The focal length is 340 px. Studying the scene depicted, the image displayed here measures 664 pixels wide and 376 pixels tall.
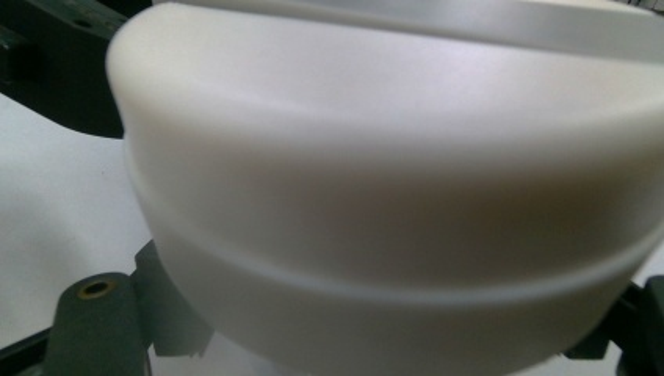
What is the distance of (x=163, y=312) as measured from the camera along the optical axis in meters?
0.068

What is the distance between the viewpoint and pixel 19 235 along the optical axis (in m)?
0.171

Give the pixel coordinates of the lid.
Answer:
[392, 180]

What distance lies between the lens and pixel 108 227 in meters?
0.175

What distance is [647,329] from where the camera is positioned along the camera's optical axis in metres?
0.063

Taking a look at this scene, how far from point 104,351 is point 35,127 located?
29.0 cm

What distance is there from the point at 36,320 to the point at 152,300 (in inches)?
4.33

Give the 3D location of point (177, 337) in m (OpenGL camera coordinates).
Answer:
(-0.031, -0.031, -0.069)

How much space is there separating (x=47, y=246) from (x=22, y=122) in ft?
0.524

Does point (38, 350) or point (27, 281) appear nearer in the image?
point (38, 350)

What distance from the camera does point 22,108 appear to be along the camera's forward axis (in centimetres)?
28.1

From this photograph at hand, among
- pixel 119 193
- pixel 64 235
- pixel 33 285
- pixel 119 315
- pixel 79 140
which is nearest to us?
pixel 119 315

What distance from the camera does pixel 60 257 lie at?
6.30 inches

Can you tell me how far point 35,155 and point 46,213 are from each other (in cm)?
7.1

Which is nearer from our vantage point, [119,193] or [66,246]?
[66,246]

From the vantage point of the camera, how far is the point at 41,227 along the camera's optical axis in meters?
0.175

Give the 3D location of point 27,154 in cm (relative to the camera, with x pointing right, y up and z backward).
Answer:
(-20.5, 2.2, -22.8)

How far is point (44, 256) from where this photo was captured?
0.160m
